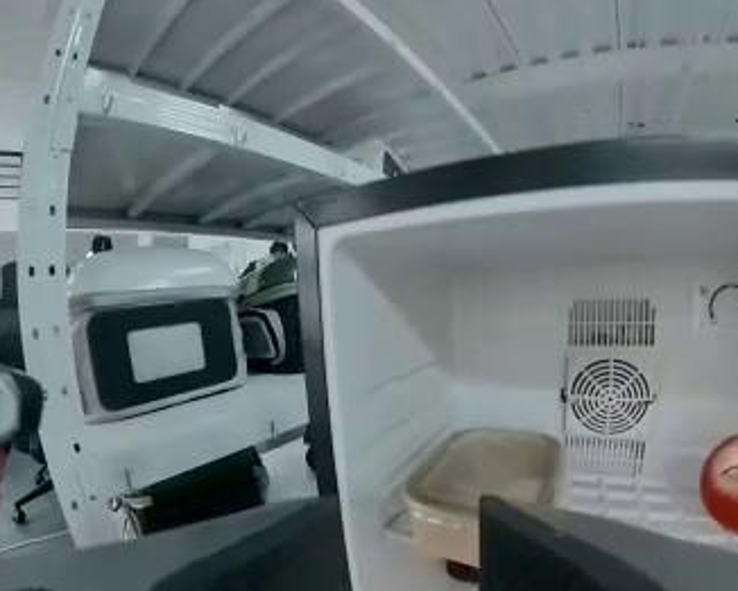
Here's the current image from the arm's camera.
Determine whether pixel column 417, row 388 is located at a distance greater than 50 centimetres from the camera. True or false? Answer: false
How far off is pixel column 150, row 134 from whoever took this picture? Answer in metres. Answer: 0.396 metres
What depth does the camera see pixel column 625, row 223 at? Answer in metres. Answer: 0.155 metres
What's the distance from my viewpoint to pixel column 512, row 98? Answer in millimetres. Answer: 2376 millimetres
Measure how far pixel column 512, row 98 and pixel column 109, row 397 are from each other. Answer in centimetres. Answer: 297.5 centimetres
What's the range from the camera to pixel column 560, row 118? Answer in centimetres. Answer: 283.5 centimetres
